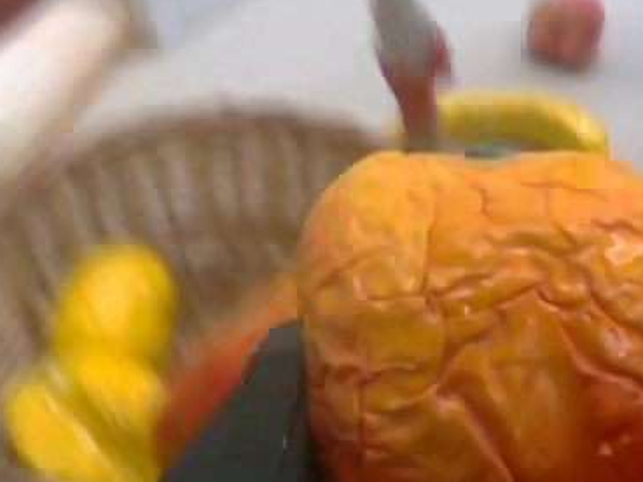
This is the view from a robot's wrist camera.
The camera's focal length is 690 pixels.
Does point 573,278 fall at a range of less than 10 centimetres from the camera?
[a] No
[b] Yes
[b]
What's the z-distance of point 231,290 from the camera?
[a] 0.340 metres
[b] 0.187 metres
[a]
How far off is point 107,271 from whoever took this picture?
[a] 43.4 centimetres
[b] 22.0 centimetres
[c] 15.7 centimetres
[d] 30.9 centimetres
[d]
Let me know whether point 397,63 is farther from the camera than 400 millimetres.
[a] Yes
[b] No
[b]
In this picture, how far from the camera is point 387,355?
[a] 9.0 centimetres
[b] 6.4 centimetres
[b]
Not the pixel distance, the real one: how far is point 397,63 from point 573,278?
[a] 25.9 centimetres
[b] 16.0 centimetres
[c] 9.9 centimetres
[b]
